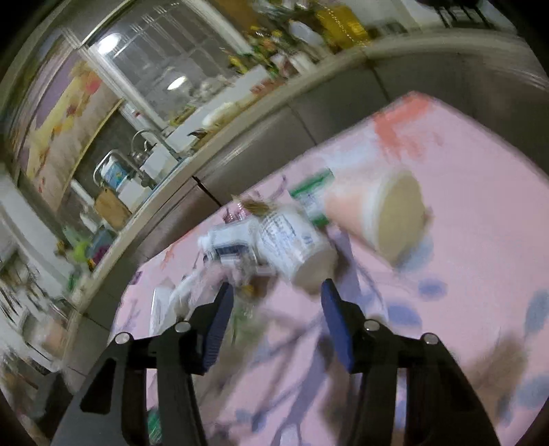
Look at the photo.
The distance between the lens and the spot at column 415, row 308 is 0.13 meters.
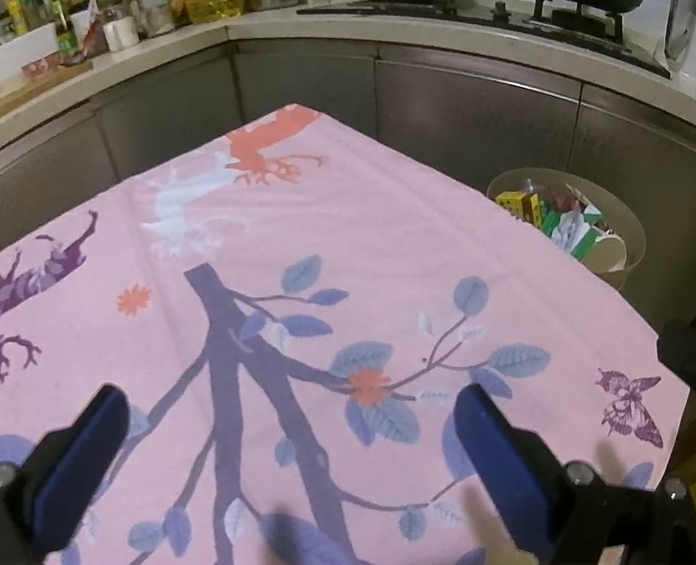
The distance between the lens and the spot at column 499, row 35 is 0.50 meters.
